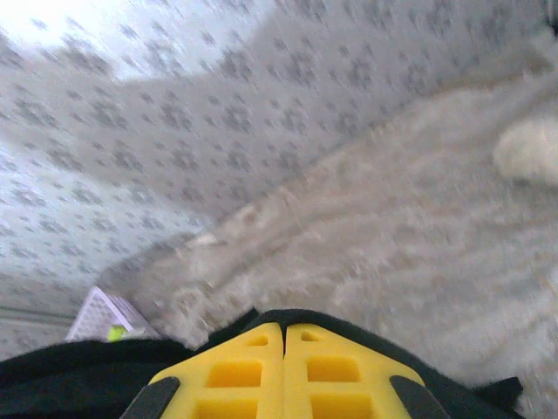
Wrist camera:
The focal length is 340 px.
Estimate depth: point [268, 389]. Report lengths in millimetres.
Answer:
59 mm
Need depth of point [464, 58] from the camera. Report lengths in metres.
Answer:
0.479 m
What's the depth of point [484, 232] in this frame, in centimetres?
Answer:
39.4 cm
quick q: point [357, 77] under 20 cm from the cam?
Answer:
no
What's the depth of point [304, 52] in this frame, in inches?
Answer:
17.1 in
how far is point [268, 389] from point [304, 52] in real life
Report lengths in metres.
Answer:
0.442 m
